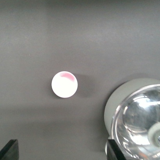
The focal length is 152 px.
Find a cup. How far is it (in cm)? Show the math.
Pixel: (65, 84)
Opposite edges: (55, 75), (73, 93)
Size in pixels = √((73 - 55)² + (93 - 75)²) = 25 px
Actual size ≈ 8.7 cm
Distance from the camera = focal length · actual size / size in pixels = 152 · 8.7 / 25 = 52.9 cm
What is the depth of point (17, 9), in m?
0.484
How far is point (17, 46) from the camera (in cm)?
50.6
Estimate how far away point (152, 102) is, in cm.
47.0
